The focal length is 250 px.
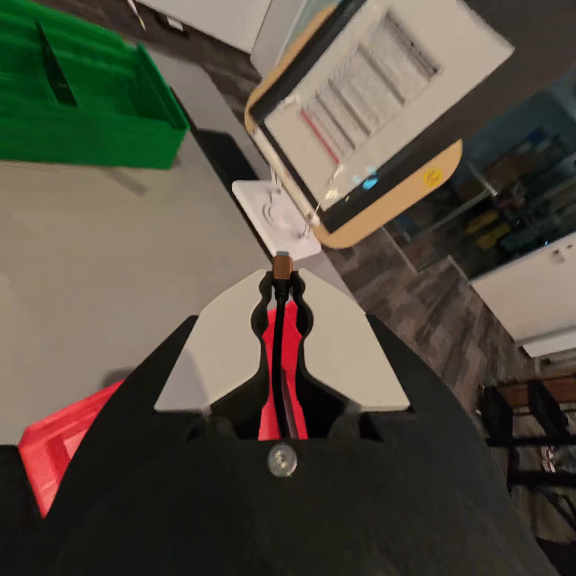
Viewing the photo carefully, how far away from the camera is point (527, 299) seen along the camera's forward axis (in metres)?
3.125

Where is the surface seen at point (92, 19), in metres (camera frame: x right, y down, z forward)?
(-1.368, -1.869, 1.705)

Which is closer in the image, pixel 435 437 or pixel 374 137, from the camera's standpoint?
pixel 435 437

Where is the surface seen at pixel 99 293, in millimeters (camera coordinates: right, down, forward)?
(-245, 7, 319)

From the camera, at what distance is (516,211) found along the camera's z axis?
12.937 feet

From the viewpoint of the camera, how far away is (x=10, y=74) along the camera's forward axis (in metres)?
0.385

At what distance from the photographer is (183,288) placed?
0.385 metres

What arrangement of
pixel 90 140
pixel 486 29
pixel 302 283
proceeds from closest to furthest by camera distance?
pixel 302 283 < pixel 486 29 < pixel 90 140

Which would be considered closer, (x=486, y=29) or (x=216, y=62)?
(x=486, y=29)

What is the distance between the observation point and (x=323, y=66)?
39.8 centimetres

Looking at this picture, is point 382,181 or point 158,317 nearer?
point 158,317

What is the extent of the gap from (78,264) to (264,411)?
1.050ft

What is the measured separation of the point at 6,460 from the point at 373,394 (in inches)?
12.59

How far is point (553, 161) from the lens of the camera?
397.6cm

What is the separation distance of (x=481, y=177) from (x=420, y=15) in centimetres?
258.6

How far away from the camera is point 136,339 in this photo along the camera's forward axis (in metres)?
0.317

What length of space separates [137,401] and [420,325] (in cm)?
244.2

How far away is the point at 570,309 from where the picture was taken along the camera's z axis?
2.904 m

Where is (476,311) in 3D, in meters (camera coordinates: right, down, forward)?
(2.295, 0.287, 3.079)

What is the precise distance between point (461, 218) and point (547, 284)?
6.752 feet

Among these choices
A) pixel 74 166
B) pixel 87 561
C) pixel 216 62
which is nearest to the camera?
pixel 87 561

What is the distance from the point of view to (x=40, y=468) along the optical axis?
195mm

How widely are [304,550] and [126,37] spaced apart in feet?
9.433
